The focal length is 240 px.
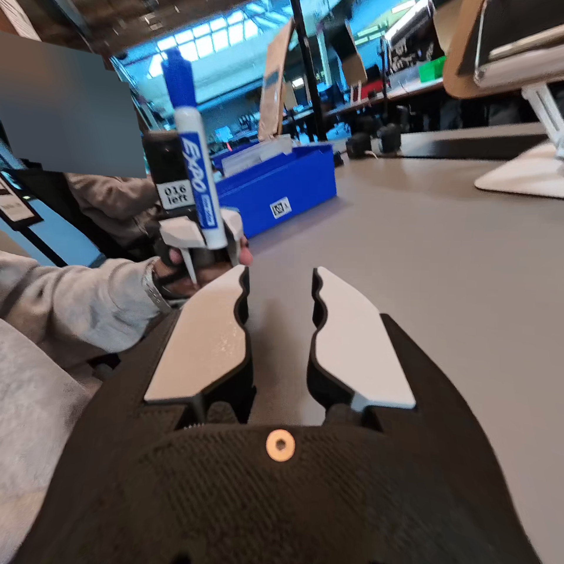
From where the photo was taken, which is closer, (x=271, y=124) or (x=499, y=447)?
(x=499, y=447)

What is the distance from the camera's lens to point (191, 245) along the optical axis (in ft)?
0.588

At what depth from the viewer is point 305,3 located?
16.234 feet

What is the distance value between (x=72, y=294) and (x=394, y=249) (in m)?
0.441

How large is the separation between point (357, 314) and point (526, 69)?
34.1cm

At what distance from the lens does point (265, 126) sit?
126.0 centimetres

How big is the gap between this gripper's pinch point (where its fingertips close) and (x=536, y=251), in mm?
257

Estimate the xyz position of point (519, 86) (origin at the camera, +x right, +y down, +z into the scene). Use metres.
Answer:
(0.258, -0.212, 0.257)

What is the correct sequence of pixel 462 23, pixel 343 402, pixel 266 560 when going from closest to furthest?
pixel 266 560
pixel 343 402
pixel 462 23

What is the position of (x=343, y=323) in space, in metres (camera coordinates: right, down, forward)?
(0.023, 0.016, 0.089)

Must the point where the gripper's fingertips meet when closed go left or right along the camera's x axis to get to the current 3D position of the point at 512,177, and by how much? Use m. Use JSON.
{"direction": "right", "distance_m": 0.325}

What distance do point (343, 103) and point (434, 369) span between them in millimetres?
6287

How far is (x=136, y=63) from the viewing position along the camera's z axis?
195.17 inches

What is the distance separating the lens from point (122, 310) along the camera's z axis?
12.87 inches

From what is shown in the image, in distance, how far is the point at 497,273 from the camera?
0.222m

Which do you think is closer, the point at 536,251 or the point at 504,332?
the point at 504,332

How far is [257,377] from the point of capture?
0.224m

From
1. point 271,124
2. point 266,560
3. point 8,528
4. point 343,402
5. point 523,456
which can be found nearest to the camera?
point 266,560

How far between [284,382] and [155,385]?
0.161m

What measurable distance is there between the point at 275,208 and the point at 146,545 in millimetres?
492

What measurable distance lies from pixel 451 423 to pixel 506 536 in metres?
0.020

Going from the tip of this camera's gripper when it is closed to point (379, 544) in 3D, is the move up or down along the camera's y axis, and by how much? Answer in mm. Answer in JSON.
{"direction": "down", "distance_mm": 50}

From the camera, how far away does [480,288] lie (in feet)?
0.707

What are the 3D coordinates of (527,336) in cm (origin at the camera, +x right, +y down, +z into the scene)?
(17.7, 3.9, 17.1)

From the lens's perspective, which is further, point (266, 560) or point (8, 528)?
point (8, 528)

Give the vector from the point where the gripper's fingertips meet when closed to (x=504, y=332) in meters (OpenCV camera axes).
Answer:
(0.168, 0.045, 0.032)

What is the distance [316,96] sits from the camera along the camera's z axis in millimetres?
1487
